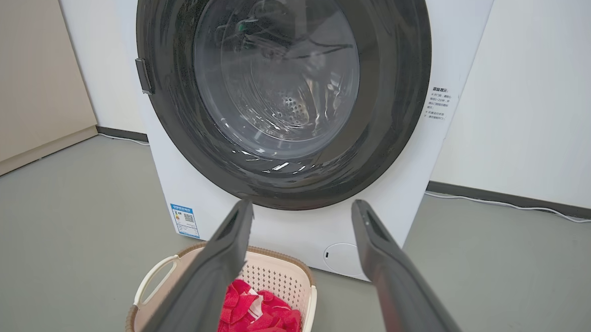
Prompt: Where along the depth axis is point x=152, y=53, counting from the camera in m? Answer in a sentence.
Response: Its depth is about 0.425 m.

Prompt: Distance between point x=325, y=241 and the basket @ x=278, y=275 please
Measure in m. Tell me briefly.
Response: ~0.119 m

Prompt: Is the basket @ x=278, y=275 set back farther from the camera than point x=130, y=130?
Response: no

Prompt: What's nearer the camera in this picture, point x=294, y=309 or point x=26, y=291? Answer in a sentence.
Response: That would be point x=294, y=309.

Prompt: Would you say point x=325, y=241 lies more than 0.3 m from where the camera is?
Response: yes

Prompt: Distance of point x=294, y=211 from the lens in m? Tell me briefly.
Response: Close to 0.511 m.

